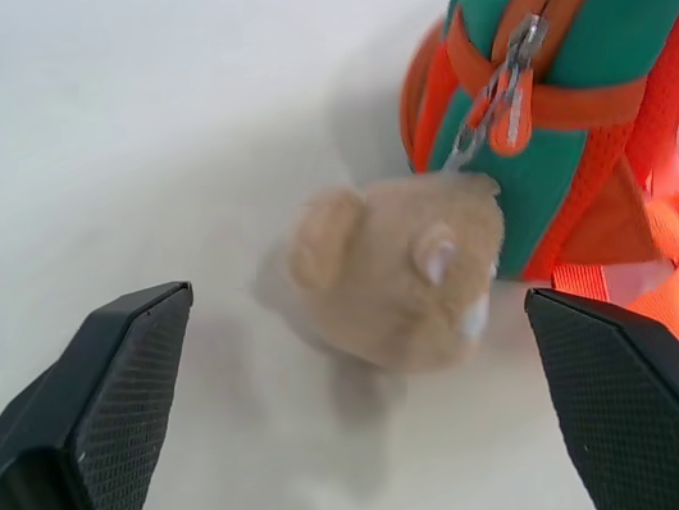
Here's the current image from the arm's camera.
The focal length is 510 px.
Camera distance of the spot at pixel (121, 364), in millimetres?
66 millimetres

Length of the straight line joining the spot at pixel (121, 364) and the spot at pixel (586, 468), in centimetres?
7.5 centimetres

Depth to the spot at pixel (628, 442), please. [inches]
2.8 inches

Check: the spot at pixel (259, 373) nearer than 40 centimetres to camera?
Yes

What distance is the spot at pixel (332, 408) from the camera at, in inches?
6.6 inches

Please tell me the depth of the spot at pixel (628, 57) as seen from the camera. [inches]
5.0 inches

